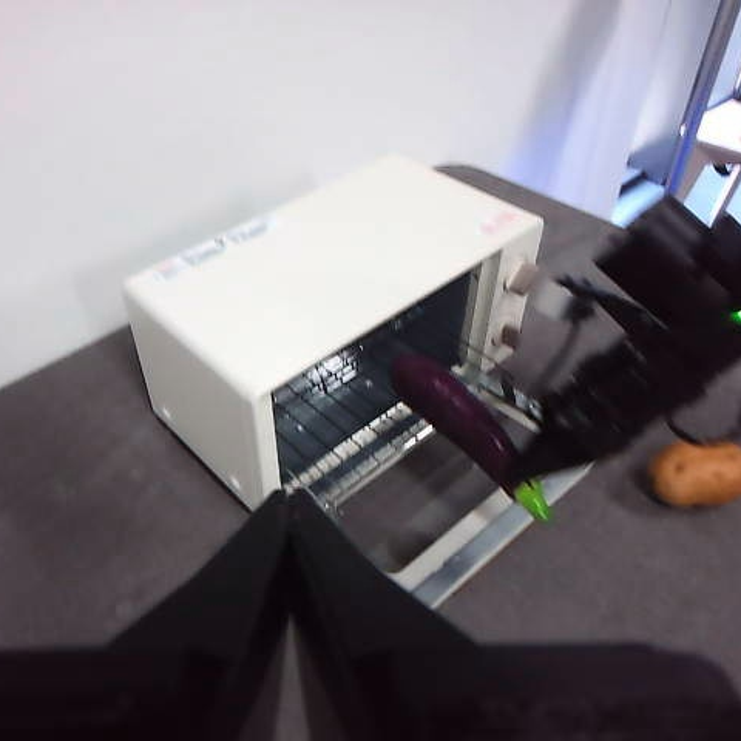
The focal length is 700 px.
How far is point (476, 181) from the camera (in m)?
1.161
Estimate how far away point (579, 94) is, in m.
1.360
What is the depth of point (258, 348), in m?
0.567
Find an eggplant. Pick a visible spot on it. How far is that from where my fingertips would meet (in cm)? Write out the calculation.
Where the fingertips would meet: at (294, 539), depth ≈ 12.3 cm
Eggplant: at (490, 454), depth ≈ 54.3 cm
Ahead = object depth − fingertip depth = 54.3 − 12.3 = 42.0 cm
Right of the fingertips ≈ 15.5 cm
Down from the fingertips ≈ 3.5 cm
Distance = √(ahead² + right² + down²) = √(42.0² + 15.5² + 3.5²) = 44.9 cm
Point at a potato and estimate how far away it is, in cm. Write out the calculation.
Location: (693, 474)
Opposite edges: (704, 445), (704, 505)
Apparent span = 505 − 445 = 60 px
Physical span ≈ 5.5 cm
Distance = focal length × physical span / apparent span = 700 × 5.5 / 60 = 64.2 cm
